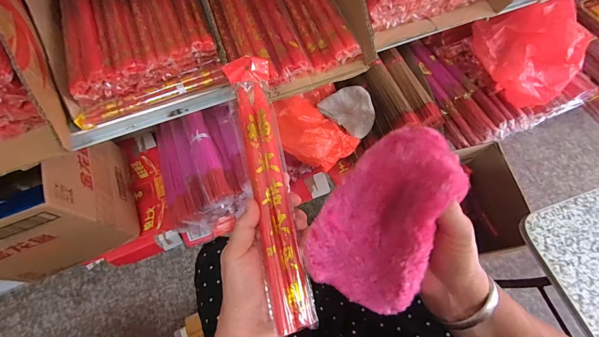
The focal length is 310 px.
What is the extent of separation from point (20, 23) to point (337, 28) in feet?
1.712

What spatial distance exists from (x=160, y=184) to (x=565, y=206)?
1.111 meters

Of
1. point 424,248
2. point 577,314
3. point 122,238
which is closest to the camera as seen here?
point 424,248

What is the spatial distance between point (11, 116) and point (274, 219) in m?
0.511

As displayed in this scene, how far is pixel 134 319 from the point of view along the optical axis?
3.671ft

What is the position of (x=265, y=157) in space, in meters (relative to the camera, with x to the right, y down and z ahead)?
(-0.035, -0.011, 0.320)

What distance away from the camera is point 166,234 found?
1.004 meters

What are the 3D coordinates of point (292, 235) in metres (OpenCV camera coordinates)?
(-0.007, 0.066, 0.307)

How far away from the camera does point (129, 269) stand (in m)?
1.187

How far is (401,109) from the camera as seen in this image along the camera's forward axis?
2.947 feet

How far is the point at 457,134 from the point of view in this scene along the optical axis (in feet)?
3.406

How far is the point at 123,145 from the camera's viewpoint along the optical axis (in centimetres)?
118.9

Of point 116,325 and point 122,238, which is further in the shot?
point 116,325

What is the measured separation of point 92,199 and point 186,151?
27.8 cm

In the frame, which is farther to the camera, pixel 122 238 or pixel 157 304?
pixel 157 304

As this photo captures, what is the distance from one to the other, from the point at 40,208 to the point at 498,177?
1207 millimetres

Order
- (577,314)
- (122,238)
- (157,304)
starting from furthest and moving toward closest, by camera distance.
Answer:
(157,304) → (122,238) → (577,314)

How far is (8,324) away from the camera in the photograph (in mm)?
1245

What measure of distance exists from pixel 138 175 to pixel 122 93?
2.162 feet

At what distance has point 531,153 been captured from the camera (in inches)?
49.56

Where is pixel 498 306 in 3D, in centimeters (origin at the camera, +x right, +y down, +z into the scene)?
(17.1, 11.8, 27.1)

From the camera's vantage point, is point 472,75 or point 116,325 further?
point 116,325

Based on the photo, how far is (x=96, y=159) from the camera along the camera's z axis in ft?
2.978
